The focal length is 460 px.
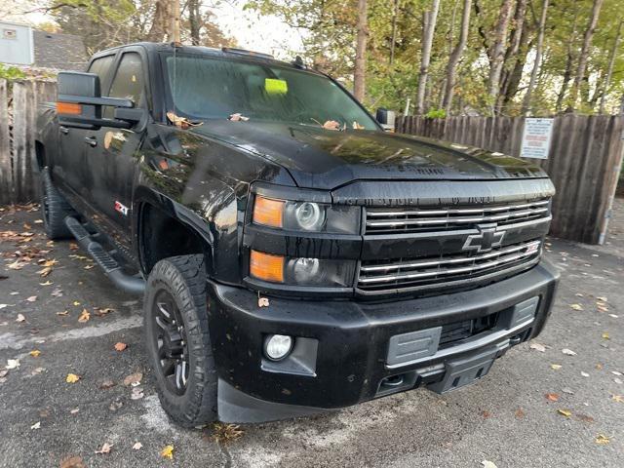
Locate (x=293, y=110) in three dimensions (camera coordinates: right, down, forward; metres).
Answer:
(-0.13, -0.87, 3.27)

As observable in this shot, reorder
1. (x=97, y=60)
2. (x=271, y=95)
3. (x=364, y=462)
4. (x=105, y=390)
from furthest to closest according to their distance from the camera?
(x=97, y=60) > (x=271, y=95) > (x=105, y=390) > (x=364, y=462)

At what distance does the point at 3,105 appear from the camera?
6801 mm

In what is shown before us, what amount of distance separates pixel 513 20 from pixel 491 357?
15044 millimetres

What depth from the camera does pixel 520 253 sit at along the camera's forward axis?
248 centimetres

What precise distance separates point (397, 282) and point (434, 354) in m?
0.36

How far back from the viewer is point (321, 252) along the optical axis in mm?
1781

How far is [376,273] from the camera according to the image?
188 cm

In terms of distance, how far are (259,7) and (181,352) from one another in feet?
31.7

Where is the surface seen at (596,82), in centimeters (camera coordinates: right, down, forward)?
(1340, -715, 2178)

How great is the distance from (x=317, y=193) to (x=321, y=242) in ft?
0.62

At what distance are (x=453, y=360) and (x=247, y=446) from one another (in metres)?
1.10

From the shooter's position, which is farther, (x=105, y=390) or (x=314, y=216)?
(x=105, y=390)

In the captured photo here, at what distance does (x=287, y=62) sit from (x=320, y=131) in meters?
1.39

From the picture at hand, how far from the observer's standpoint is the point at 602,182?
21.8 feet

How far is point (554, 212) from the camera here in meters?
7.21

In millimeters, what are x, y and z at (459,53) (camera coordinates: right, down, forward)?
(3146, -3852, 9836)

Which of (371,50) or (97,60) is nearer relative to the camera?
(97,60)

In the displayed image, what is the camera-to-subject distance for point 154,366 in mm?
2572

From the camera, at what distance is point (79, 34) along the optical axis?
82.6 ft

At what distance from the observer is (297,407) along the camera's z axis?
6.32 feet

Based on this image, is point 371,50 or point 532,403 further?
point 371,50

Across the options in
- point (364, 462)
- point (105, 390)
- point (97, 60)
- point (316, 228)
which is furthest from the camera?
point (97, 60)
